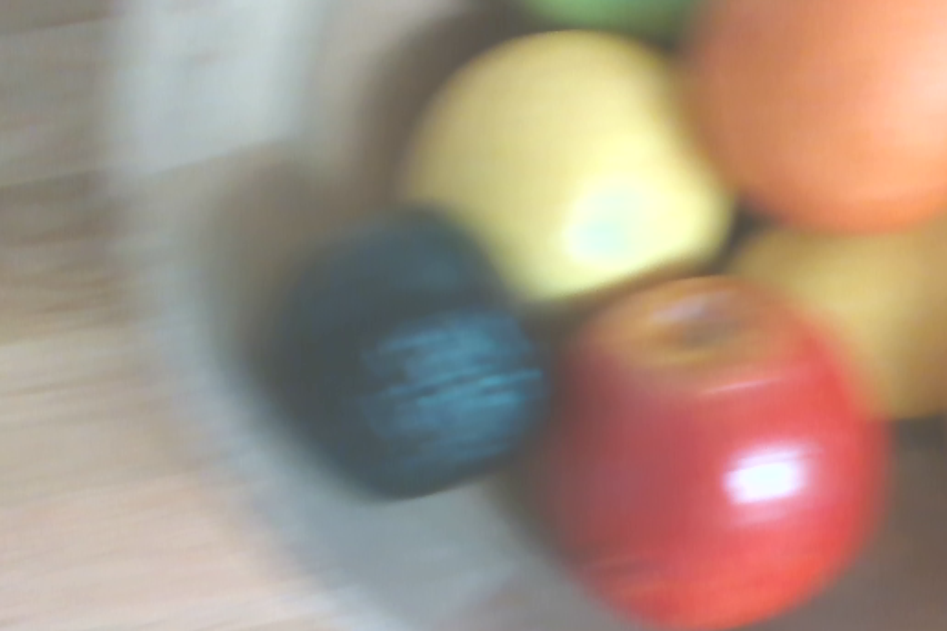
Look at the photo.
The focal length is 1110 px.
camera-to-lemon at 557,147 distance: 9.8 inches
range to the red apple at 713,481: 9.0 inches
width of the lemon at 557,147: 2.2 inches
3D distance between the red apple at 713,481 and the lemon at 557,147: 3.2 inches
